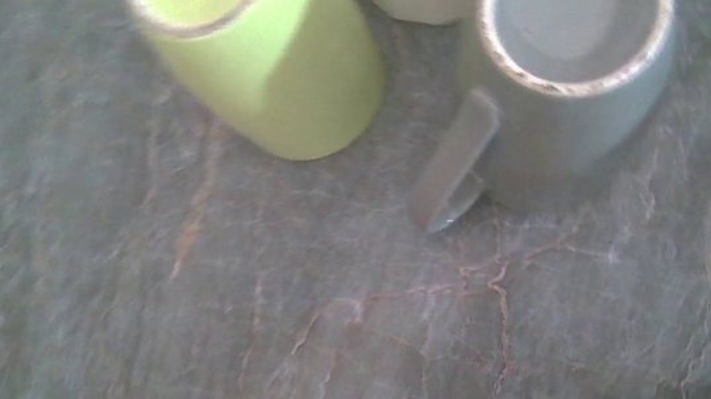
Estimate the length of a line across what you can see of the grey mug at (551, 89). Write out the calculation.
Physical size ≈ 6.0 cm
Opposite edges: (459, 61), (644, 118)
Apparent size = √((644 - 459)² + (118 - 61)²) = 194 px
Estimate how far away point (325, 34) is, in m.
0.195
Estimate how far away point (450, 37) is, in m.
0.258
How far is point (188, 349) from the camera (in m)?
0.268
